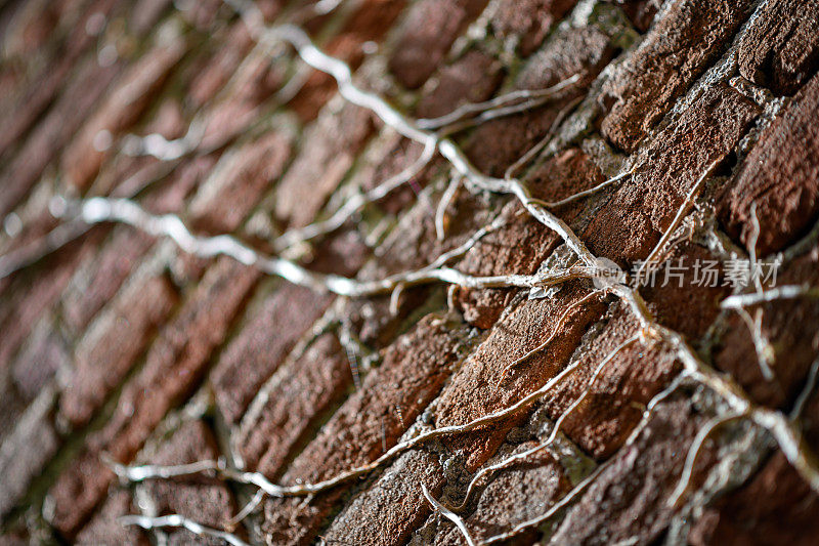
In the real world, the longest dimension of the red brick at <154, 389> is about 8 in.
